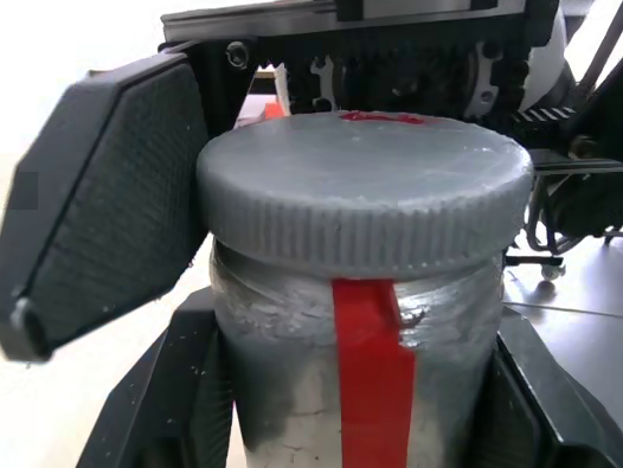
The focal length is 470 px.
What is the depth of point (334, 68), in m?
0.104
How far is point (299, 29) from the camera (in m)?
0.093
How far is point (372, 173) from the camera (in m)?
0.061
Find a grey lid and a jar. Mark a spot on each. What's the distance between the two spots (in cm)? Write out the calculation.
Grey lid: at (331, 194), depth: about 5.5 cm
Jar: at (363, 228), depth: about 5.3 cm
Difference in the image plane: about 0.5 cm
Depth difference = 5.5 - 5.3 = 0.2 cm
Total distance = sqrt(difference in the image plane^2 + depth difference^2) = sqrt(0.5^2 + 0.2^2) = 0.5 cm
